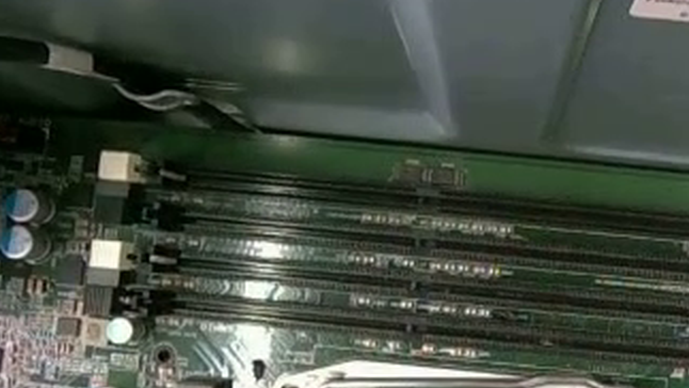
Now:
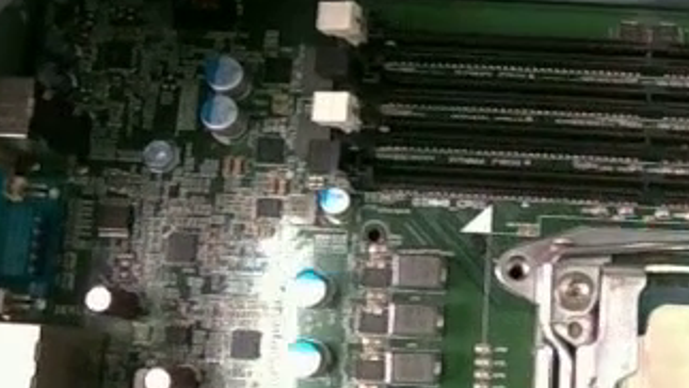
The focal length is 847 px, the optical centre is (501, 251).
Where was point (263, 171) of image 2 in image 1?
[64, 291]
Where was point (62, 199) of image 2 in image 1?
out of view
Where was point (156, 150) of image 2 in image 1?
out of view
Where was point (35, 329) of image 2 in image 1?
out of view
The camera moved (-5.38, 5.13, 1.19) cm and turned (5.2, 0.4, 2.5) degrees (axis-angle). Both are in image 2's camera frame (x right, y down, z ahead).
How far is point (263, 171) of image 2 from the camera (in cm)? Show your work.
In image 1: (64, 291)
Lens distortion: small
With the camera's turn undone = (64, 291) rotated by (-5.2, -0.4, -2.5) degrees = (56, 388)
Disparity in y = 388 - 171 = 217 px
Pixels from centre = 388 - 251 = 137 px
Depth = (focal length * move down - pixels from centre * move ahead) / disparity = (847 * 5.13 - 137 * 1.19) / 217 = (4345.11 - 163.03) / 217 = 4182.08 / 217 = 19.3 cm
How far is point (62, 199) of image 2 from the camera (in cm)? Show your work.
In image 1: out of view, so can't triangulate
Estimated depth ≈ 18.9 cm
